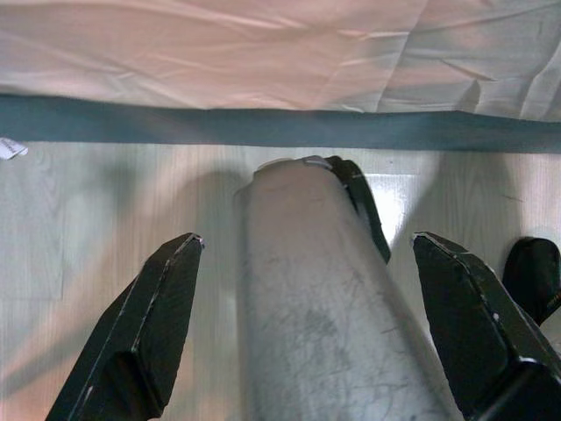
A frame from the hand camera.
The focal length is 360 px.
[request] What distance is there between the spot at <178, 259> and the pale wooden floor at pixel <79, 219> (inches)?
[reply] 21.1 inches
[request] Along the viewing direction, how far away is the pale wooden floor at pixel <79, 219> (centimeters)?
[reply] 54.5 centimeters
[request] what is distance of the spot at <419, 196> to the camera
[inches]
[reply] 21.5 inches
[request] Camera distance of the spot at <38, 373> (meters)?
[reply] 0.547 meters
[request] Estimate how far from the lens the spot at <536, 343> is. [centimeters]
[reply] 6.8 centimeters
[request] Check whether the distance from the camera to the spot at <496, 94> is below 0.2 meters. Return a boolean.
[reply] false
